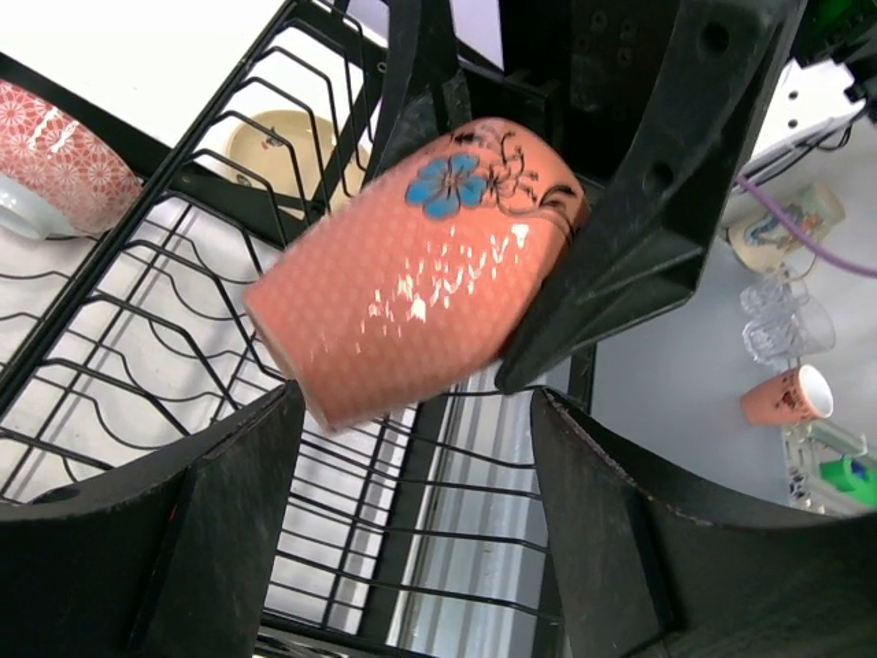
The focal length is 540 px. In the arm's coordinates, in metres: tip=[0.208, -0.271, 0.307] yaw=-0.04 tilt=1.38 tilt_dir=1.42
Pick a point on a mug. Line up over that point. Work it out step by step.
Mug: pixel (406, 288)
Spot straight below the gripper: (384, 418)
Offset right in the image: about -0.007 m (measured in the arm's xy plane; from this camera angle, the point appears right of the landing spot)
Offset up in the image: about 0.030 m
Image right, in the arm's axes = (cos(yaw), sin(yaw)) = (cos(-0.04), sin(-0.04)) = (0.999, -0.040)
Image up, in the arm's axes = (-sin(yaw), cos(yaw)) = (0.040, 0.999)
Move = offset right * image right + offset up * image up = -0.007 * (0.999, -0.040) + 0.030 * (0.040, 0.999) = (-0.006, 0.030) m
New position = tip + move = (0.208, -0.271) + (-0.006, 0.030) = (0.202, -0.241) m
Distance to move = sqrt((-0.006)^2 + 0.030^2) = 0.031 m
Lined up before moving (within 0.02 m)? 0.031 >= 0.02, so no
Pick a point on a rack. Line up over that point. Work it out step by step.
Rack: pixel (132, 348)
Spot straight below the gripper: (384, 418)
Offset right in the image: about -0.096 m
Offset up in the image: about 0.108 m
Image right, in the arm's axes = (cos(yaw), sin(yaw)) = (cos(-0.04), sin(-0.04)) = (0.999, -0.040)
Image up, in the arm's axes = (-sin(yaw), cos(yaw)) = (0.040, 0.999)
Move = offset right * image right + offset up * image up = -0.096 * (0.999, -0.040) + 0.108 * (0.040, 0.999) = (-0.092, 0.112) m
New position = tip + move = (0.208, -0.271) + (-0.092, 0.112) = (0.116, -0.159) m
Distance to move = sqrt((-0.092)^2 + 0.112^2) = 0.145 m
Lined up before moving (within 0.02 m)? 0.145 >= 0.02, so no
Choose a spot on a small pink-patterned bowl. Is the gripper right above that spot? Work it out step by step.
Small pink-patterned bowl: pixel (65, 184)
Spot straight below the gripper: (384, 418)
Offset right in the image: about -0.149 m
Offset up in the image: about 0.170 m
Image right, in the arm's axes = (cos(yaw), sin(yaw)) = (cos(-0.04), sin(-0.04)) = (0.999, -0.040)
Image up, in the arm's axes = (-sin(yaw), cos(yaw)) = (0.040, 0.999)
Move = offset right * image right + offset up * image up = -0.149 * (0.999, -0.040) + 0.170 * (0.040, 0.999) = (-0.142, 0.176) m
New position = tip + move = (0.208, -0.271) + (-0.142, 0.176) = (0.066, -0.095) m
Distance to move = sqrt((-0.142)^2 + 0.176^2) = 0.226 m
Lined up (within 0.02 m)? 0.226 >= 0.02, so no
